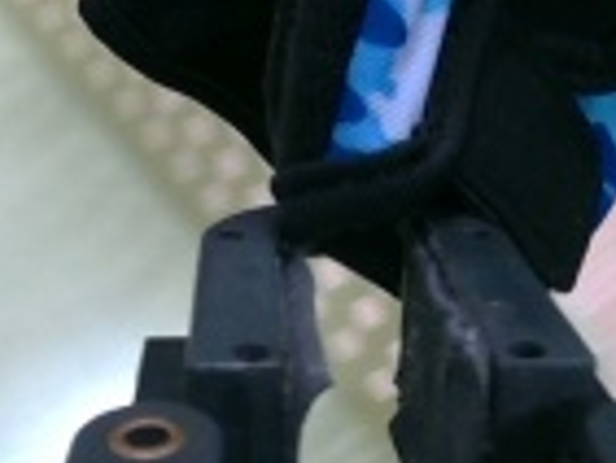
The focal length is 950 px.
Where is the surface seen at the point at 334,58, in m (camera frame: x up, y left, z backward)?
(0.019, -0.003, -0.107)

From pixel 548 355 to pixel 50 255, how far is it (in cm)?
22.7

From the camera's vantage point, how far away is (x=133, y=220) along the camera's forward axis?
0.979 feet

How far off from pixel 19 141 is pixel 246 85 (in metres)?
0.17

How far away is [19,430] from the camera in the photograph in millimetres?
244

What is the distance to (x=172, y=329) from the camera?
0.28 metres

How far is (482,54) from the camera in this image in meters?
0.11

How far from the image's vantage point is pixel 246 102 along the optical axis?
0.503ft

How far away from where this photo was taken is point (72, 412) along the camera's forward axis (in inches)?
9.94

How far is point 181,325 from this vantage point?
281 mm

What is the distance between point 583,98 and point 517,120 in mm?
19

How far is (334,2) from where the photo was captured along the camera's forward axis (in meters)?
0.10

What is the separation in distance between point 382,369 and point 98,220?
100mm

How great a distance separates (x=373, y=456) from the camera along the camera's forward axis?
0.896 ft

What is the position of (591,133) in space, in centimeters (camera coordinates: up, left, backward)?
(1.5, -4.3, -14.5)

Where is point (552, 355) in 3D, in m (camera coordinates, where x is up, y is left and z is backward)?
(-0.010, -0.019, -0.075)

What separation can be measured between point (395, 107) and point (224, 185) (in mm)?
177

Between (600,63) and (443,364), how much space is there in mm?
73

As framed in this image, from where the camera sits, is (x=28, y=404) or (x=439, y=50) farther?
(x=28, y=404)
